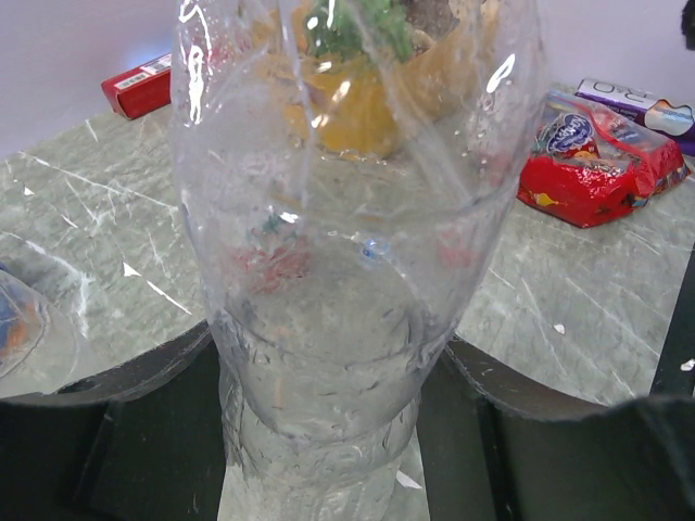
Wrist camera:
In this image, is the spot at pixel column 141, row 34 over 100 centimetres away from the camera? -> No.
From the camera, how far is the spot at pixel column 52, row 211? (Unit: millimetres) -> ~453 millimetres.
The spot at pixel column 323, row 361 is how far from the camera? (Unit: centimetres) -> ~10 centimetres.
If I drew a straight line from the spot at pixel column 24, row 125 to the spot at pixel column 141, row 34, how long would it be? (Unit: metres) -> ~0.20 metres.
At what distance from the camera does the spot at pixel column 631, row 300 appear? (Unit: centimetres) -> ~37 centimetres.
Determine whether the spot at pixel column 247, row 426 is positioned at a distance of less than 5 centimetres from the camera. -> No.
